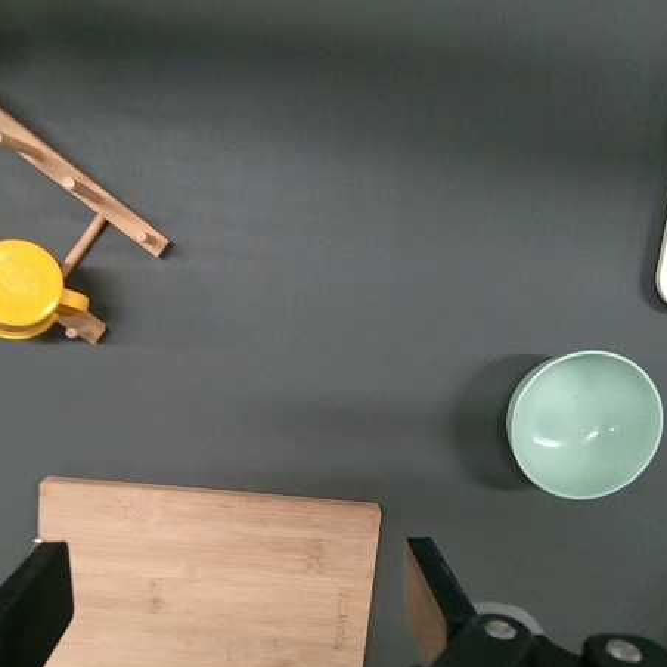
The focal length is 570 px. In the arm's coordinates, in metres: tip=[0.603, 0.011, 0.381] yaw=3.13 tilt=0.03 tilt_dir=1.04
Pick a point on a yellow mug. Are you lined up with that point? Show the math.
Yellow mug: at (16, 294)
Going straight down, the gripper lands at: (271, 380)
Gap right in the picture ≈ -0.188 m
Gap up in the picture ≈ 0.086 m
Picture right, in the arm's axes = (cos(yaw), sin(yaw)) = (cos(3.13), sin(3.13)) = (-1.000, 0.012)
Picture up, in the arm's axes = (-sin(yaw), cos(yaw)) = (-0.012, -1.000)
Move = gap right × picture right + gap up × picture up = -0.188 × (-1.000, 0.012) + 0.086 × (-0.012, -1.000) = (0.187, -0.088) m
New position = tip + move = (0.603, 0.011) + (0.187, -0.088) = (0.790, -0.077) m
Length of the move = √(0.187² + (-0.088)²) = 0.207 m
Lined up (within 0.02 m)? 0.207 ≥ 0.02, so no
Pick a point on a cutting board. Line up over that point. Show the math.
Cutting board: at (220, 598)
Going straight down, the gripper lands at: (271, 380)
Gap right in the picture ≈ -0.055 m
Gap up in the picture ≈ -0.216 m
Picture right, in the arm's axes = (cos(yaw), sin(yaw)) = (cos(3.13), sin(3.13)) = (-1.000, 0.012)
Picture up, in the arm's axes = (-sin(yaw), cos(yaw)) = (-0.012, -1.000)
Move = gap right × picture right + gap up × picture up = -0.055 × (-1.000, 0.012) + (-0.216) × (-0.012, -1.000) = (0.058, 0.215) m
New position = tip + move = (0.603, 0.011) + (0.058, 0.215) = (0.661, 0.226) m
Length of the move = √(0.058² + 0.215²) = 0.223 m
Lined up before the move (within 0.02 m)? 0.223 ≥ 0.02, so no
